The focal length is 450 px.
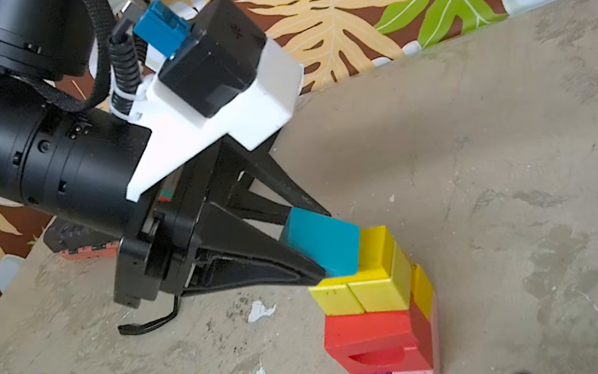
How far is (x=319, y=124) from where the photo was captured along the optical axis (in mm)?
587

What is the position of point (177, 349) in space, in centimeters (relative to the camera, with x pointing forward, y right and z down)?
(46.2, -12.5, 15.2)

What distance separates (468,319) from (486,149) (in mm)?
158

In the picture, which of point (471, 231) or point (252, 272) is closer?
point (252, 272)

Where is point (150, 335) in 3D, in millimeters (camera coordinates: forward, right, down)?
(495, -164, 150)

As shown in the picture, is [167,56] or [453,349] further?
[453,349]

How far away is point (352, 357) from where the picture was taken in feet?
1.035

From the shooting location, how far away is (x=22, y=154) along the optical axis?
7.95 inches

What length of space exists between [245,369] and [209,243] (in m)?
0.235

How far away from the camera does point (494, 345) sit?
31.5 cm

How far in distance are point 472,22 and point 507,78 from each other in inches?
5.72

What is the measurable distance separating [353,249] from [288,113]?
4.29 inches

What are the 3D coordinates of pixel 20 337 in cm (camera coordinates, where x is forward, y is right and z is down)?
(63.4, -39.8, 19.8)

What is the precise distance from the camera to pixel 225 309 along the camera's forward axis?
18.24 inches

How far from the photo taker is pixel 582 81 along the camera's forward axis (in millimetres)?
415

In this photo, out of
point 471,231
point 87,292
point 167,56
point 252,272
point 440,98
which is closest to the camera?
point 167,56

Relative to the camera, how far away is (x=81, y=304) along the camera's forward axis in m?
0.606

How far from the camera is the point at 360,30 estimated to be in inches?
24.03

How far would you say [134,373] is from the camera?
0.472 metres

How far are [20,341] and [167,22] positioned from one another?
0.638 m

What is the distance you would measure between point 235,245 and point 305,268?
0.140ft

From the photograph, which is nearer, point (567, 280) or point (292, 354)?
point (567, 280)

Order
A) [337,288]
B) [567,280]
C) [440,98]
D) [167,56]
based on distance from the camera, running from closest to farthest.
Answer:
1. [167,56]
2. [337,288]
3. [567,280]
4. [440,98]
